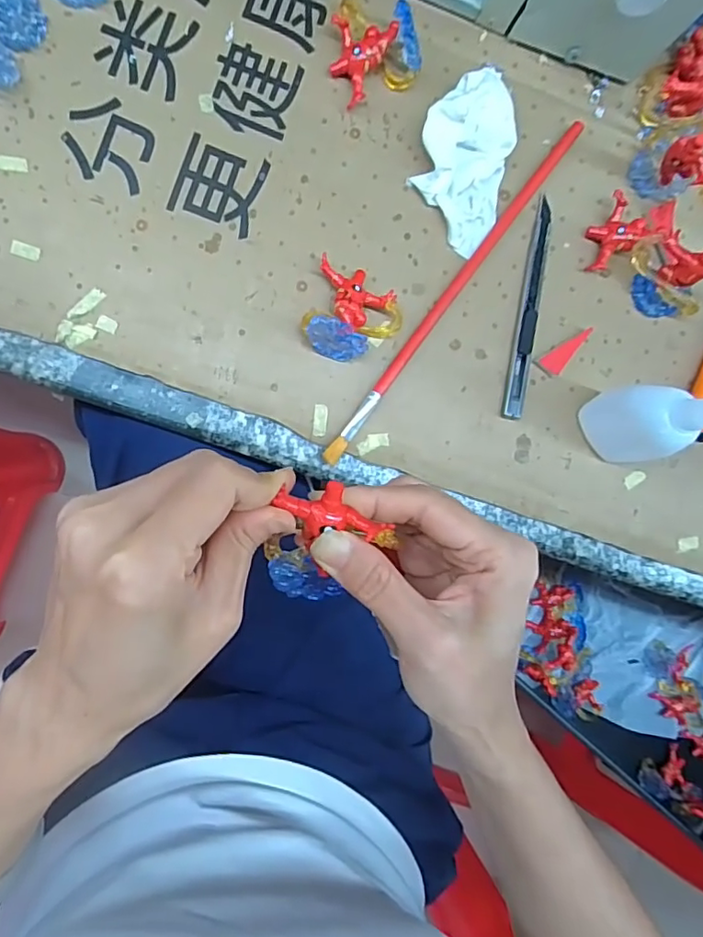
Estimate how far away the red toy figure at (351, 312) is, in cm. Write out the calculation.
Opposite edges: (363, 270), (336, 361)
Physical size across the line of sight ≈ 5.5 cm
Size in pixels = √((363 - 336)² + (361 - 270)²) = 95 px
Focal length ≈ 550 px
Depth = focal length × physical size / size in pixels = 550 × 5.5 / 95 = 31.8 cm
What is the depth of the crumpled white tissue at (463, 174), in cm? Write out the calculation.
Opposite edges: (494, 67), (448, 244)
Physical size across the line of sight ≈ 10.9 cm
Size in pixels = √((494 - 448)² + (244 - 67)²) = 183 px
Depth = focal length × physical size / size in pixels = 550 × 10.9 / 183 = 32.8 cm
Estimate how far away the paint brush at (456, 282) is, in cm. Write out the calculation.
Opposite edges: (580, 122), (325, 462)
Physical size across the line of sight ≈ 25.8 cm
Size in pixels = √((580 - 325)² + (462 - 122)²) = 425 px
Depth = focal length × physical size / size in pixels = 550 × 25.8 / 425 = 33.4 cm
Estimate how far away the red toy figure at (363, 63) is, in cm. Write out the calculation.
Opposite edges: (348, 21), (348, 109)
Physical size across the line of sight ≈ 5.1 cm
Size in pixels = 109 - 21 = 88 px
Depth = focal length × physical size / size in pixels = 550 × 5.1 / 88 = 31.9 cm
